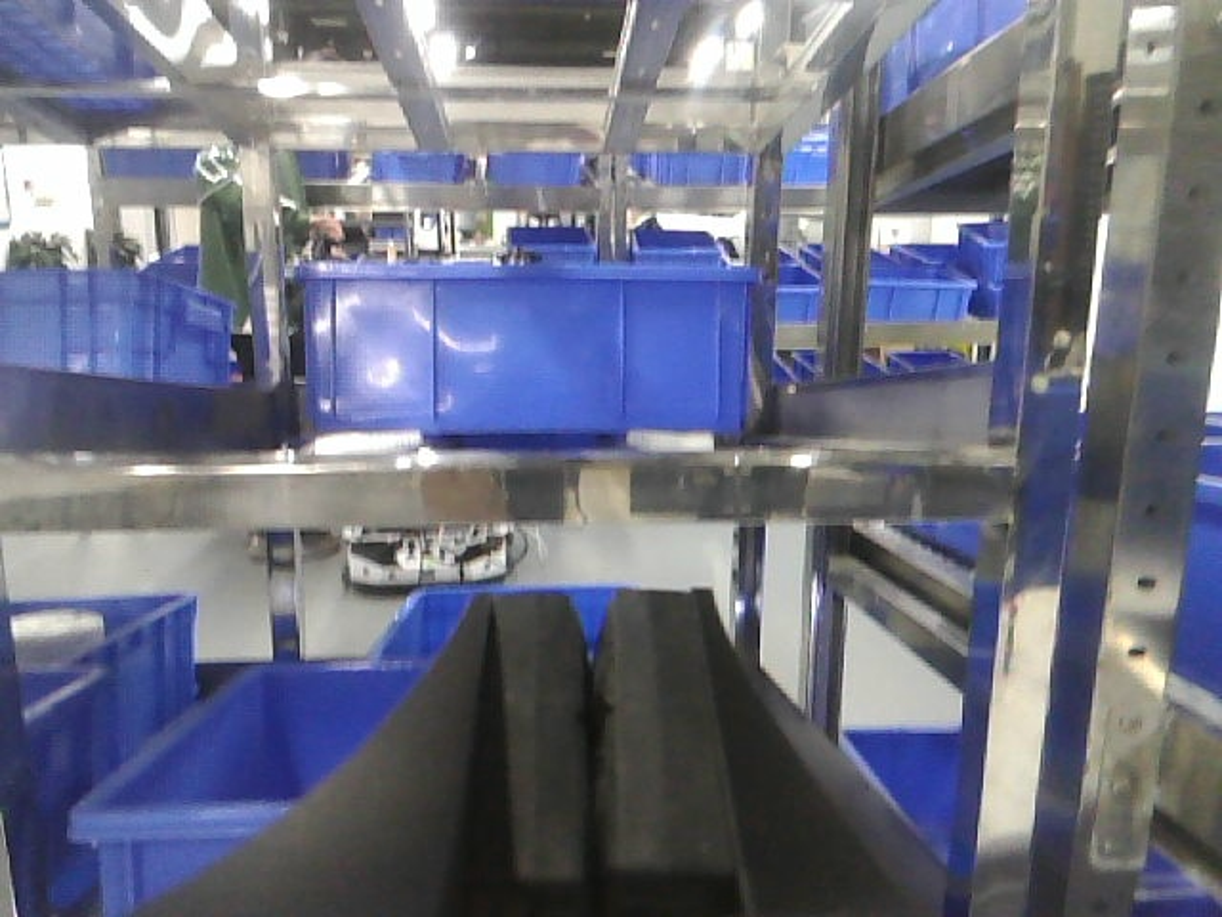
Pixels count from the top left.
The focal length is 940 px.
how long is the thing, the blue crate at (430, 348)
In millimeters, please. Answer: Approx. 424 mm.
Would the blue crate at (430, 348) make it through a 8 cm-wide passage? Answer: No.
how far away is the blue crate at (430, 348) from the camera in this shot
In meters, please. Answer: Approx. 0.91 m.
